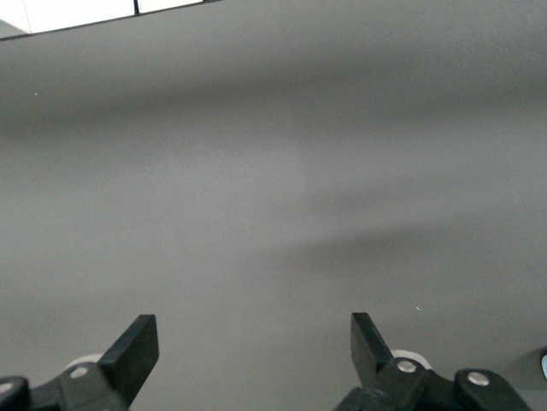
Depth of point <85, 268> from the viewer (m)?
=> Approximately 0.489 metres.
How far away from the viewer does point <498, 173> sit (m)?
=> Approximately 0.461 metres.
Where along the depth axis is point <405, 134>, counting from the camera (m)?
=> Approximately 0.455 metres.
Depth of point <513, 265> from the viewer (m)?
=> Approximately 0.480 metres.
